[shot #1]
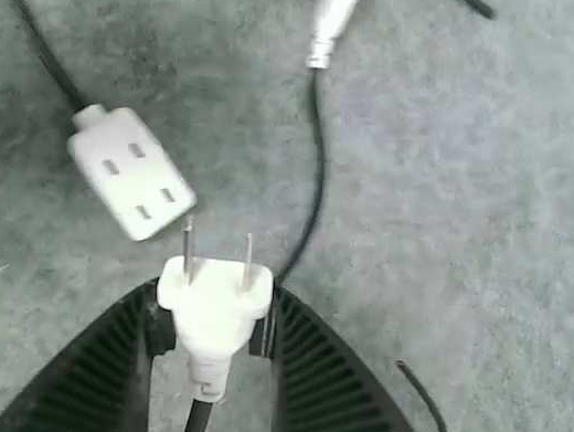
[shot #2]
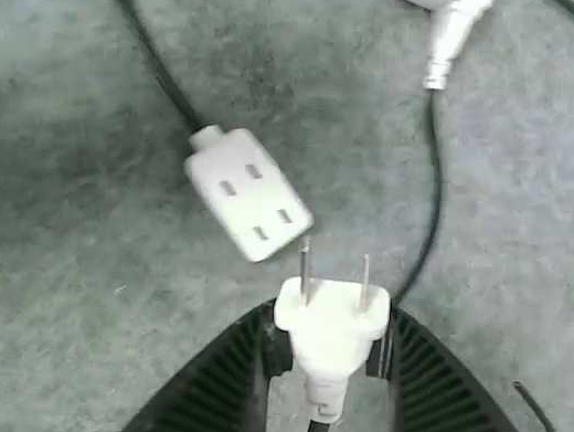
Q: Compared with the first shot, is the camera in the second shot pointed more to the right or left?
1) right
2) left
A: 2
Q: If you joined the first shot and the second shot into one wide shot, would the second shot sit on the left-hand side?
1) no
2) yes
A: 2
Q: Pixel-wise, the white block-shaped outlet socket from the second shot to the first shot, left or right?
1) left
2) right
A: 1
